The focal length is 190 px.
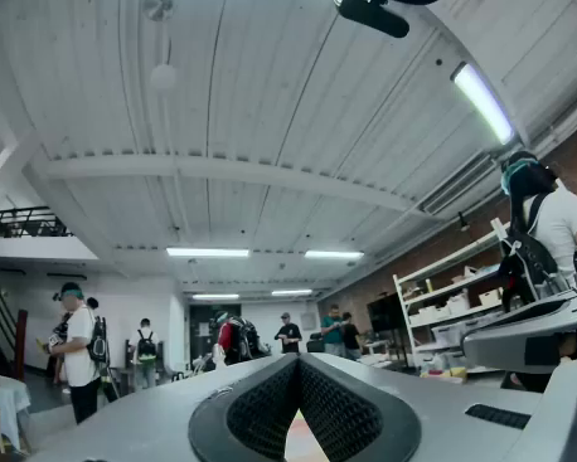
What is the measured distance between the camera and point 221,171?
1849 mm

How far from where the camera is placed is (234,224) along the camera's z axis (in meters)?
2.882

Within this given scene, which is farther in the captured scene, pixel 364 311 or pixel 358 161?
pixel 364 311

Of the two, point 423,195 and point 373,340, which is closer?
point 423,195

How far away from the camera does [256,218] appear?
9.244 feet

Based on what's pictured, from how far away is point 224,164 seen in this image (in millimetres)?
1897

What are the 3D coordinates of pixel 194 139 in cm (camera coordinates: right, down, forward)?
(-88.6, -89.8, 168.0)

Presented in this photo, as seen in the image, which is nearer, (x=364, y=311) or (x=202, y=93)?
(x=202, y=93)

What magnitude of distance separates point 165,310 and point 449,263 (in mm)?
5700

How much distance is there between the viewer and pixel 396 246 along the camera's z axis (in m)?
4.128

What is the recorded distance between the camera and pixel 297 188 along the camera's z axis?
7.094ft

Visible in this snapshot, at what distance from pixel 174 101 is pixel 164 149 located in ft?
1.689

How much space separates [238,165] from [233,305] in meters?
4.533

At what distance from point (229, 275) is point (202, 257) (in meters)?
1.170

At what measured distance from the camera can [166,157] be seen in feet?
5.612

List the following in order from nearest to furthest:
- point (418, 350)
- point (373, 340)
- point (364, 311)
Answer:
point (418, 350) → point (373, 340) → point (364, 311)

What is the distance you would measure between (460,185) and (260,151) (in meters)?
2.780

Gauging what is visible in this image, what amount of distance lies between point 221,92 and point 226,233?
208.3 cm

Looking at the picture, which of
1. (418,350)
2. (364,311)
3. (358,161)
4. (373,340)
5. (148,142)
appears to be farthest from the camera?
(364,311)

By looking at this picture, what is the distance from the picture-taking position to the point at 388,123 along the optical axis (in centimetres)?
173.4

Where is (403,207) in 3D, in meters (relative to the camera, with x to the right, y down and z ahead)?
(1.738, -0.406, 2.654)

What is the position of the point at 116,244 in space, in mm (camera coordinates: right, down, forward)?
(-3072, 139, 2763)

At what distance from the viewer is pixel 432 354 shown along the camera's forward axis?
2.338 metres
